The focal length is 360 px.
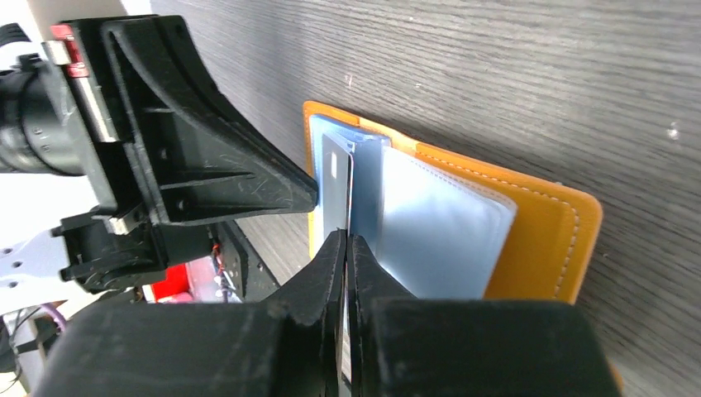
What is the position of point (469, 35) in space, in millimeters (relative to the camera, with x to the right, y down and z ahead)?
(37, -52, 112)

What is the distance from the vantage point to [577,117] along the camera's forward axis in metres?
0.093

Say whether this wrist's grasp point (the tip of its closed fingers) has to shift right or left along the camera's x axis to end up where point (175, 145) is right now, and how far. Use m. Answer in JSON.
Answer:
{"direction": "left", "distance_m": 0.088}

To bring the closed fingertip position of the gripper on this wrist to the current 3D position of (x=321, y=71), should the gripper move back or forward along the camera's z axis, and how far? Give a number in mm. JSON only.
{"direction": "forward", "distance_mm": 35}

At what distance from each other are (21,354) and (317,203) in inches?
30.61

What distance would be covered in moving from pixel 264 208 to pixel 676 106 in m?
0.172

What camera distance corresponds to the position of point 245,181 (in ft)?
0.629

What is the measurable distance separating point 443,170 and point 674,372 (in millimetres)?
80

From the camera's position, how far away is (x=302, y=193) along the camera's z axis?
19.4 cm

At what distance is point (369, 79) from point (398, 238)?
70mm

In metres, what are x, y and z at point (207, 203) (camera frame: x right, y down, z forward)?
(-0.082, 0.002, 0.200)

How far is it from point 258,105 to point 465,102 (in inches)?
7.23

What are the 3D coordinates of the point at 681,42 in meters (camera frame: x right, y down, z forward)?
(0.068, -0.033, 0.074)

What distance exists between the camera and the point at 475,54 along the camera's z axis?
112 millimetres

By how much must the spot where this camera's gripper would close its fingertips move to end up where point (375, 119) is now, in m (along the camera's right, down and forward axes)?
(0.013, -0.052, 0.009)

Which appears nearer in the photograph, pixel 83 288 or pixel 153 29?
pixel 153 29

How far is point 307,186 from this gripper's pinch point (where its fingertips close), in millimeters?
54

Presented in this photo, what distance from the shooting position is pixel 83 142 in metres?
0.161

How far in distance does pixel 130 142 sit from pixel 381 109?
0.121 meters

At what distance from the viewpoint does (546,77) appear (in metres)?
0.097

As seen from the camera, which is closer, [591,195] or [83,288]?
[591,195]

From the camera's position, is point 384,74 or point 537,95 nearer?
point 537,95

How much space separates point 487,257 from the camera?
0.108 metres

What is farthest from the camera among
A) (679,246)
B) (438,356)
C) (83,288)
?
(83,288)

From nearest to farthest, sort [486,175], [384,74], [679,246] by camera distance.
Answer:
[679,246] < [486,175] < [384,74]

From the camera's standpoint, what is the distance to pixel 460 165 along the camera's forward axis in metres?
0.119

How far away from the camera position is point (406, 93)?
0.459ft
